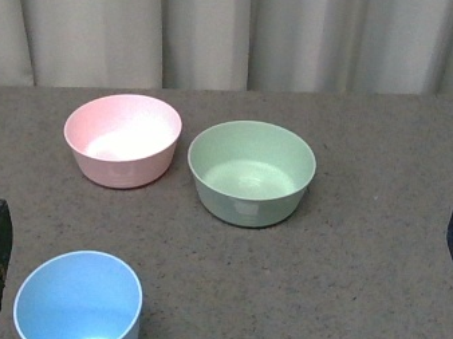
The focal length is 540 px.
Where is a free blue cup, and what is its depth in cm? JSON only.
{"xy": [78, 322], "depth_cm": 37.6}
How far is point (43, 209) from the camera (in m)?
0.508
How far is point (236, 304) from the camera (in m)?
0.414
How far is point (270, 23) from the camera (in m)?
0.696
